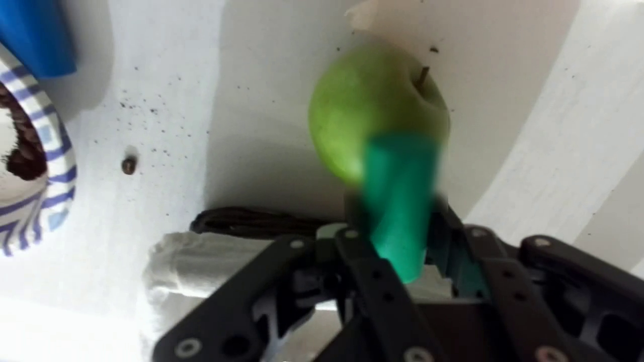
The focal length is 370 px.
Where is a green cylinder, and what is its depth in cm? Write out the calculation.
Location: (400, 171)
Opposite edges: (364, 202), (430, 210)
Size in pixels = sqrt((430 - 364)^2 + (210 - 202)^2) = 66 px
Real size: about 2.7 cm
Distance from the camera = focal length * real size / size in pixels = 370 * 2.7 / 66 = 15.1 cm
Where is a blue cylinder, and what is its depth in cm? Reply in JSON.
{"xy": [37, 37], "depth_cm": 17.5}
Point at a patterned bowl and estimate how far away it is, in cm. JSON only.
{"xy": [58, 151], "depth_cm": 18.9}
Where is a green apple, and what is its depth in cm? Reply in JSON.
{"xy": [362, 101], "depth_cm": 16.8}
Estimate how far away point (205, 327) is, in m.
0.085
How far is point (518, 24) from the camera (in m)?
0.209
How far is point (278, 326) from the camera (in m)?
0.110
